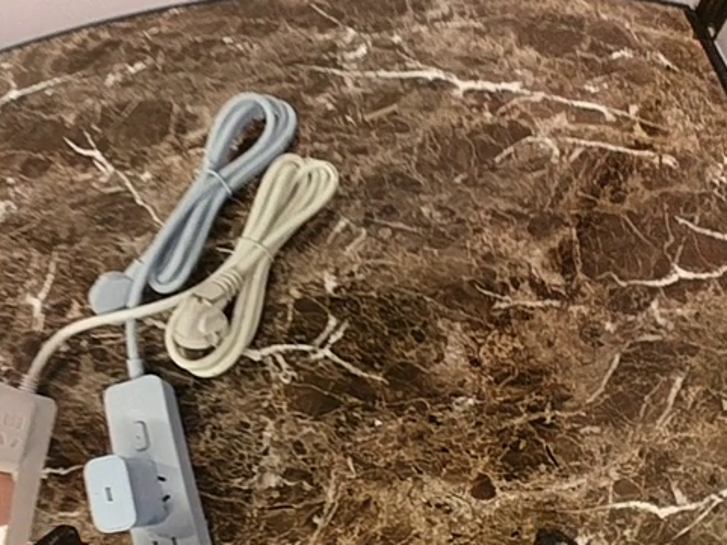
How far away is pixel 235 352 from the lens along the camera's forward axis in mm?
316

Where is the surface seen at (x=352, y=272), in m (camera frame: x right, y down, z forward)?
(-0.007, 0.000, 0.356)

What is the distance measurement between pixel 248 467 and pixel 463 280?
189 millimetres

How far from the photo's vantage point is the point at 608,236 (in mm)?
360

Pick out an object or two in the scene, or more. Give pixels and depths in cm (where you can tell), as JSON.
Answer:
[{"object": "bundled beige cord", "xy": [274, 230]}, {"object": "white plug", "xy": [192, 337], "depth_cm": 29.6}]

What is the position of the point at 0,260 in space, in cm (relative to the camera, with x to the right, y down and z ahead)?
(-31.7, -1.5, 37.7)

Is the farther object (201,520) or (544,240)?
(544,240)

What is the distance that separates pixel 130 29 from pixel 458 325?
1.479ft

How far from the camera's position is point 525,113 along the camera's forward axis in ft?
1.327

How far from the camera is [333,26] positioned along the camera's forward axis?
45.3 centimetres

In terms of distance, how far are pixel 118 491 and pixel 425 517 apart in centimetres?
18.2

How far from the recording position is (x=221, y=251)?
14.47 inches

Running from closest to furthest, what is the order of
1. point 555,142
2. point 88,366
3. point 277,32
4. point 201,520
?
point 201,520 → point 88,366 → point 555,142 → point 277,32

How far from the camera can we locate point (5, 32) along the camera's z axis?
49.3cm

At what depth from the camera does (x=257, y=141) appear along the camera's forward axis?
15.94 inches

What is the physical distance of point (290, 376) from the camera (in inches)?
13.00

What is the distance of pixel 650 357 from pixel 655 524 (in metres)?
0.115

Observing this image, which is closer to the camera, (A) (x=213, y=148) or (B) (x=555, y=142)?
(A) (x=213, y=148)
